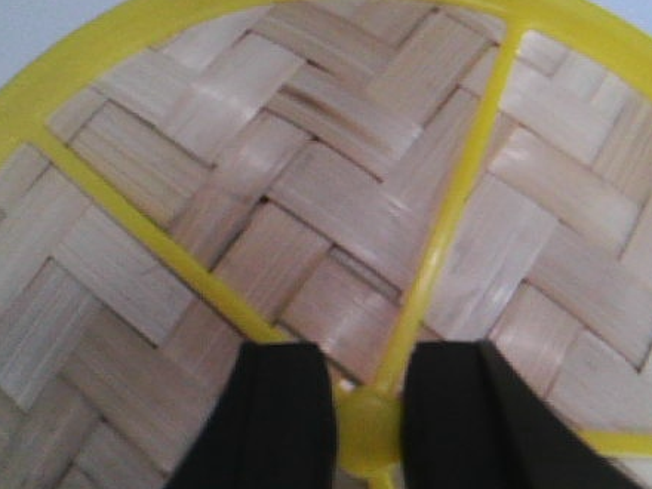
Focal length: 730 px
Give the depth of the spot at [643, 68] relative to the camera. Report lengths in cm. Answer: 16.9 centimeters
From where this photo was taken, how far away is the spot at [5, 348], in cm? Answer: 15.0 centimeters
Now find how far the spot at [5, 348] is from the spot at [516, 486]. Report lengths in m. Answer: 0.107 meters
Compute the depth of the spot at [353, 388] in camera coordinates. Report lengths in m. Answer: 0.132 meters
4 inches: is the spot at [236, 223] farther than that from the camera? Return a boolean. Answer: True
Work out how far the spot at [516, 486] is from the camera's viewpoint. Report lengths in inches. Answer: 3.4 inches
